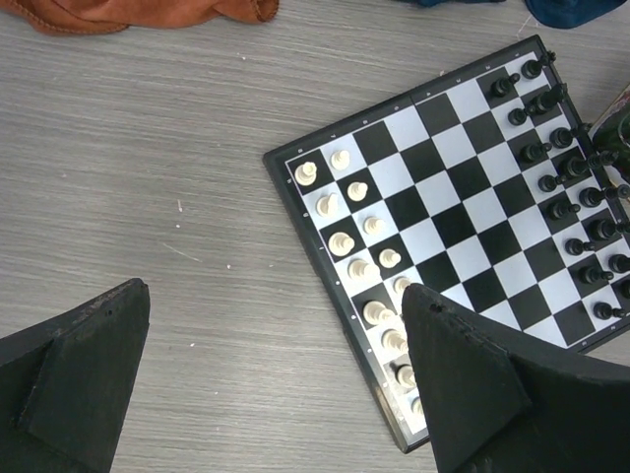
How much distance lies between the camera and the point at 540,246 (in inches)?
15.59

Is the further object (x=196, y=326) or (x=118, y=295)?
(x=196, y=326)

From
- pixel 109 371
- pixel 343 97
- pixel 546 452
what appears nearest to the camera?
pixel 546 452

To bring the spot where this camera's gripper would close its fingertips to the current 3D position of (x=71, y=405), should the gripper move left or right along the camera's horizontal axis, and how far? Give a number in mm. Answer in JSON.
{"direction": "left", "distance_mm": 40}

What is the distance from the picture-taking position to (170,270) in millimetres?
355

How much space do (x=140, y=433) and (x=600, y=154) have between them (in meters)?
0.449

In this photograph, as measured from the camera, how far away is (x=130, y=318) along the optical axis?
0.413 ft

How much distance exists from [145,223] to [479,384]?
1.049 ft

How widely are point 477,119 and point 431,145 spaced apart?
0.051 metres

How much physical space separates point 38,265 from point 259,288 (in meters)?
0.186

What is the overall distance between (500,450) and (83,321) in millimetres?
95

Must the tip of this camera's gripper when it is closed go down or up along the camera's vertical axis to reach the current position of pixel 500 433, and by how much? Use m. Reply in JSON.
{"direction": "down", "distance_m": 0.020}

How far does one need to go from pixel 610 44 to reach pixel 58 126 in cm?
52.8

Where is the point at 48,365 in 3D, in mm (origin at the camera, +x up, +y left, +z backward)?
(-26, 54, -81)

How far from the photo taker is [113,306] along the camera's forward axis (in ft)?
0.374

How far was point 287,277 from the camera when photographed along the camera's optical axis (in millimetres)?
372

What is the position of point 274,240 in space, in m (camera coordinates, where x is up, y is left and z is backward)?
(-0.004, 0.037, -0.372)

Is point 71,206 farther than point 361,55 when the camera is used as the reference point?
No

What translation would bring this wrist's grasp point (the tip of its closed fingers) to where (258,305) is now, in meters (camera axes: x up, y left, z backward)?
(-0.041, 0.035, -0.217)

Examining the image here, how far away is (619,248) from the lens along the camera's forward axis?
410 mm

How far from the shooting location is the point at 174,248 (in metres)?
0.357

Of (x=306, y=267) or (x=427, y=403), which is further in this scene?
(x=306, y=267)

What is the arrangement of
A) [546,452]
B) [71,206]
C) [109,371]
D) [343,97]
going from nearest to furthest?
[546,452], [109,371], [71,206], [343,97]

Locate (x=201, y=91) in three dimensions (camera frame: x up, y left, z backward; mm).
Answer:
(129, 101, -370)

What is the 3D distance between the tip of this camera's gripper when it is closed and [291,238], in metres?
0.227

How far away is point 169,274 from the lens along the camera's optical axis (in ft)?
1.163

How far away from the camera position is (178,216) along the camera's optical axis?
0.359 metres
